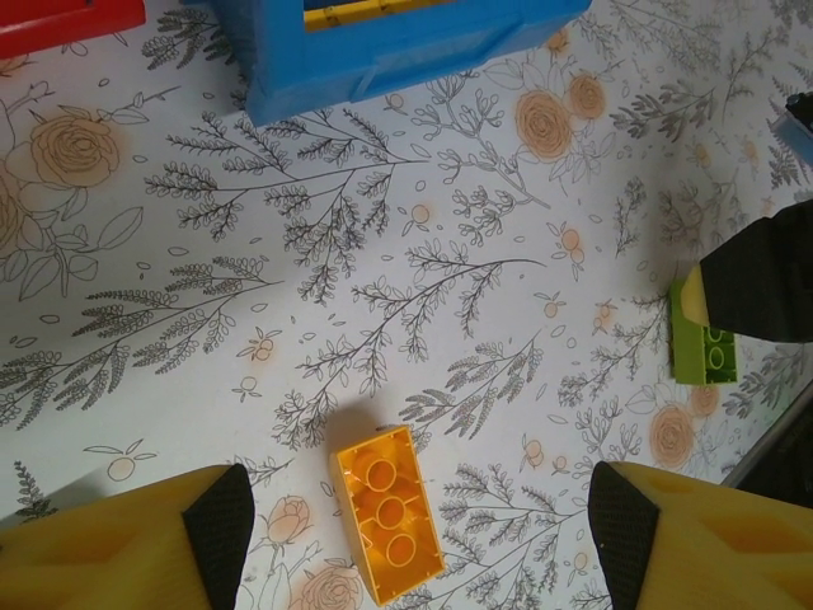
Is the blue bin located at [300, 70] right of the gripper or left of it? Answer: left
Operator question: how far should I jog the arm left/right and up/down to center on the red container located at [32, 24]? Answer: 11.5cm left, then 8.3cm up
Left of the end effector or right of it, where's the orange lego located at [376, 473]? Answer: left
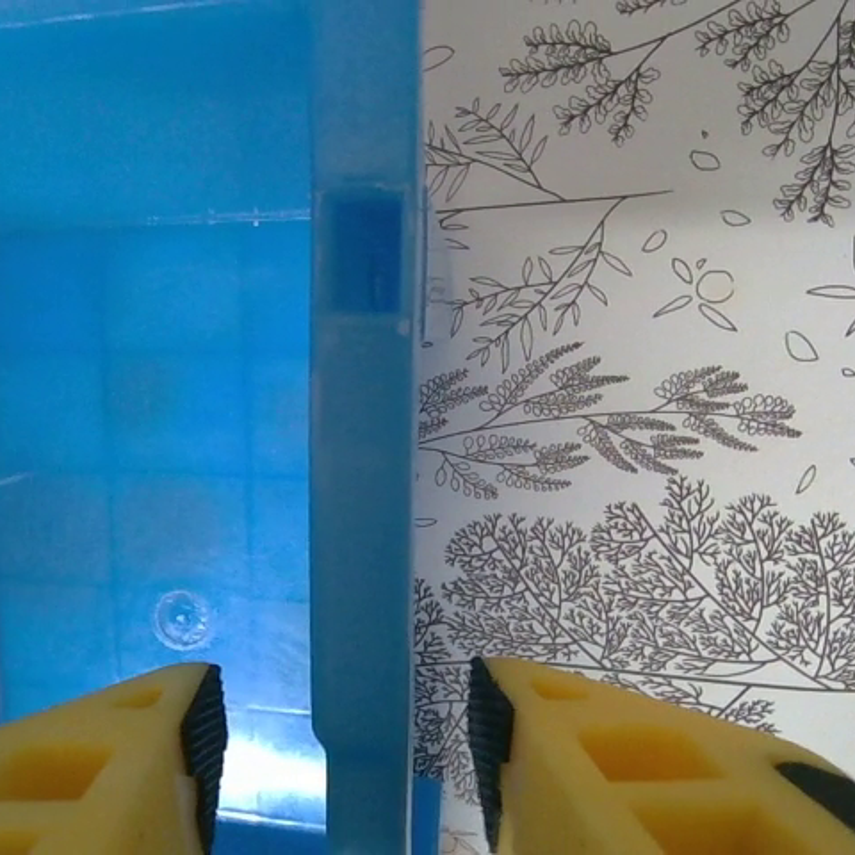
Is the blue bin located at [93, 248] right of the gripper or left of it? Answer: left
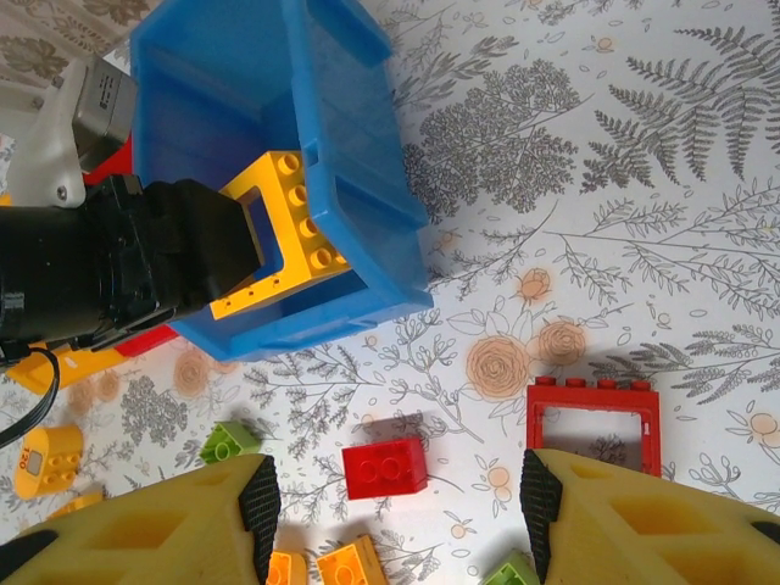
Is the blue bin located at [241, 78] right of the gripper or left of it? Answer: left
